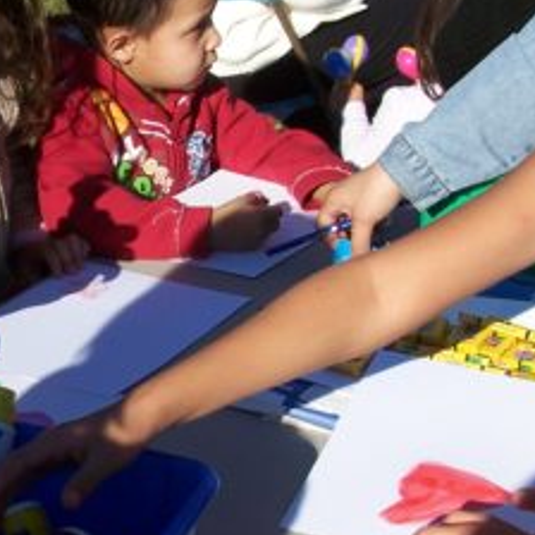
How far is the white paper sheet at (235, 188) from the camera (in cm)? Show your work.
Opposite edges: (177, 196), (316, 228)
Real size ≈ 21.6 cm
Size in the image = √((316 − 177)² + (228 − 196)²) = 143 px
Focal length ≈ 1370 px
Distance = focal length × real size / size in the image = 1370 × 21.6 / 143 = 206.9 cm
